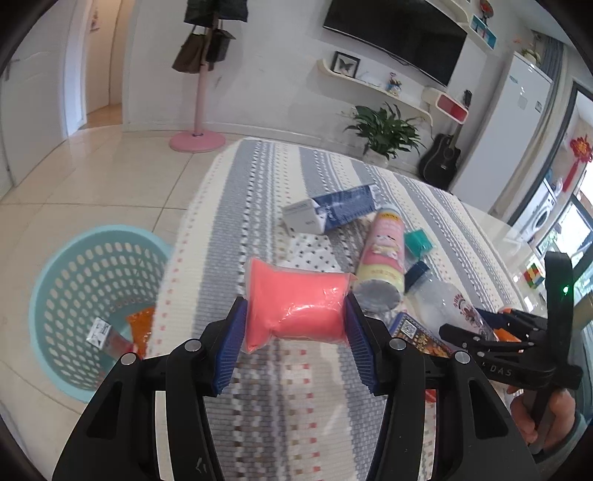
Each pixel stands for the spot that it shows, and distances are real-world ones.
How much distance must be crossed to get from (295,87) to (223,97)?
0.491 metres

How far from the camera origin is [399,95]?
1309mm

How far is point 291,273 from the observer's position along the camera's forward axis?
0.403ft

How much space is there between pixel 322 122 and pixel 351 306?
1667mm

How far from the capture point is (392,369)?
0.064 m

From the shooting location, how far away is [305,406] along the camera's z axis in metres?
0.141

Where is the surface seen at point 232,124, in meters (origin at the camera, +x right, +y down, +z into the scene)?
(-0.448, -0.851, 1.408)

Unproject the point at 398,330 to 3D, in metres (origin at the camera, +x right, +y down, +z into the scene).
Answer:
(0.095, 0.080, 0.188)

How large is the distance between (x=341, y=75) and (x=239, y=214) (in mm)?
1438

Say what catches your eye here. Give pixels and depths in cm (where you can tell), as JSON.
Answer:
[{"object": "basket", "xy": [88, 296]}, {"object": "coral-pink packet", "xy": [296, 303], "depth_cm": 11.3}]

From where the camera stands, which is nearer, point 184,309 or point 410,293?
point 184,309

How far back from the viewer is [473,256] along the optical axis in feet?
1.204

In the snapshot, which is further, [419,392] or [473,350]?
[473,350]

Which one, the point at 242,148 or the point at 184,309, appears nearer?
the point at 184,309

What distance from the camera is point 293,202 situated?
0.317 m

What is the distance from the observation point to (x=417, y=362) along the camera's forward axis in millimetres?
61

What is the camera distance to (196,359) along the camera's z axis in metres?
0.066

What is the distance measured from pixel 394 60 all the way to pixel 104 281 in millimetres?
1946
